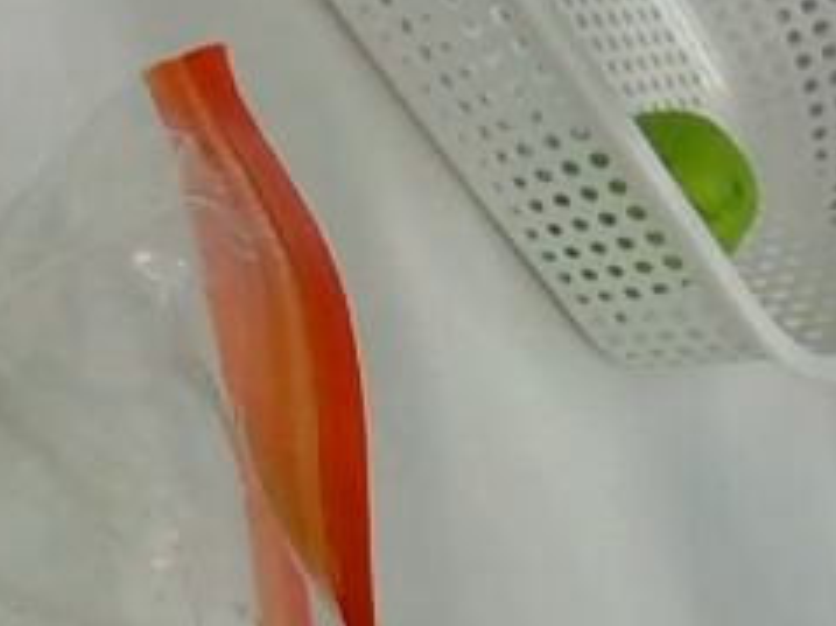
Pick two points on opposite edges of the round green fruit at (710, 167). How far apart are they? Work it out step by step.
Actual span ≈ 5.0 cm
Edges: (673, 114), (750, 226)
Span in the image = √((750 − 673)² + (226 − 114)²) = 136 px
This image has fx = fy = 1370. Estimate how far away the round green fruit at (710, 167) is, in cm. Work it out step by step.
Distance = focal length × actual span ÷ span in the image = 1370 × 5.0 ÷ 136 = 50.4 cm
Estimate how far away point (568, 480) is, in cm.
51.7
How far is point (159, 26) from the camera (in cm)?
41.5
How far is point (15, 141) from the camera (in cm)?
37.3
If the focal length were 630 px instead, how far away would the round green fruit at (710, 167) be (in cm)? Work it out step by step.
Distance = focal length × actual span ÷ span in the image = 630 × 5.0 ÷ 136 = 23.2 cm
